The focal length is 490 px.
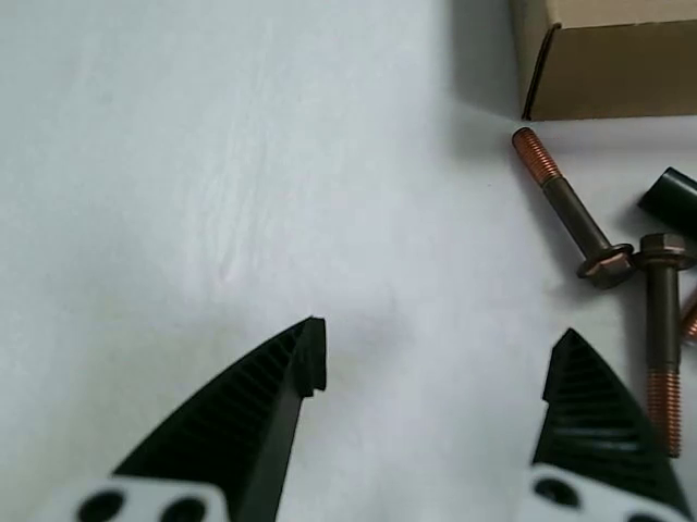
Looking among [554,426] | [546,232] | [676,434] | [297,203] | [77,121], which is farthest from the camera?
[77,121]

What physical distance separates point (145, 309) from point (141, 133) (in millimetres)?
98

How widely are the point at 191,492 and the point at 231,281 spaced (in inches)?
5.65

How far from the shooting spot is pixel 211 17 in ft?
0.922

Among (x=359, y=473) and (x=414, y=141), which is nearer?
(x=359, y=473)

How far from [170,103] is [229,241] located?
9.3 centimetres

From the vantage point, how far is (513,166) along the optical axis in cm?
21.3

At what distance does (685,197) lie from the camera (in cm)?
17.8

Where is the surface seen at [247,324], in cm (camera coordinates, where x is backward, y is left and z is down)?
(-20.1, 4.1, 2.6)

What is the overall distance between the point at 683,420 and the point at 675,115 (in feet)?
0.419

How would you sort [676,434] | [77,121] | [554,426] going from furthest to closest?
[77,121]
[676,434]
[554,426]

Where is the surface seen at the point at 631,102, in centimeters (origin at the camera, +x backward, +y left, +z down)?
(-20.6, -11.8, -6.6)

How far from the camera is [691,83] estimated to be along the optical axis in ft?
0.637

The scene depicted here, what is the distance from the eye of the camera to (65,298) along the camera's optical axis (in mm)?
218

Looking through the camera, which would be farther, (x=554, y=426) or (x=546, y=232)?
(x=546, y=232)

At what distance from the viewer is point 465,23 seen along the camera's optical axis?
25.1 cm

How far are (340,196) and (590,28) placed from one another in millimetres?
113

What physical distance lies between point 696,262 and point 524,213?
0.202ft

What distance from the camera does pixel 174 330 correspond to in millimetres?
205

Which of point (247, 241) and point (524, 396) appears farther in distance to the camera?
point (247, 241)

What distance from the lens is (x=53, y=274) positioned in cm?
22.4

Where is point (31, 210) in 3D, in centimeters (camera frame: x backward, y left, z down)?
(-24.2, 15.6, -2.5)

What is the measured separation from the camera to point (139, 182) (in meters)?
0.239
